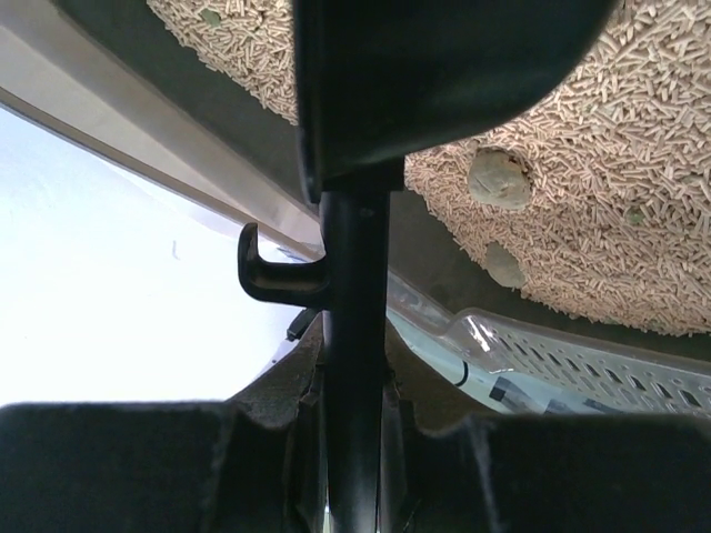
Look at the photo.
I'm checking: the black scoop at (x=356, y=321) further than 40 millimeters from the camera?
Yes

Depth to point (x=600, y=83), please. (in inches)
I'd say 5.8 inches.

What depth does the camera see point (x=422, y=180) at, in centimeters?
I'd estimate 27.3 centimeters.

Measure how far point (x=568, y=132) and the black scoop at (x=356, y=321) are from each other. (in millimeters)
~139 millimeters

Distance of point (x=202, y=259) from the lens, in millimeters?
Around 803 millimeters.

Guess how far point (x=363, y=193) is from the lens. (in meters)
It's 0.076 meters away.

